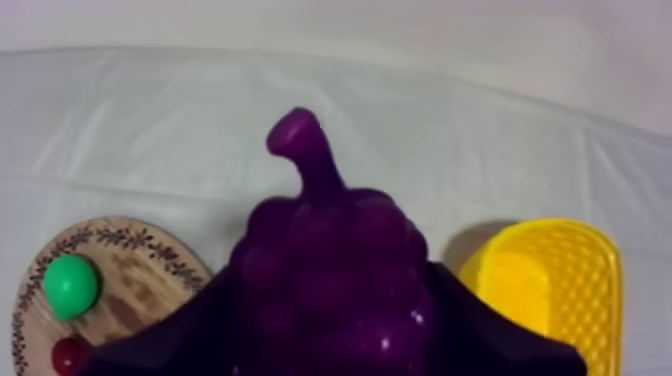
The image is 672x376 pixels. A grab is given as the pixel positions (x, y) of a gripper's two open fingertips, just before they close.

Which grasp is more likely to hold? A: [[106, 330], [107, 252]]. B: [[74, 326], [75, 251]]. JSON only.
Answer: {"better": "B", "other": "misses"}

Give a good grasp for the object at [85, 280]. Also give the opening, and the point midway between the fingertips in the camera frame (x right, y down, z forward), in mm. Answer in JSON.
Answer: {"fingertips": [[73, 329], [77, 248]], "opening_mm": 90, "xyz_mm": [-294, 109, 334]}

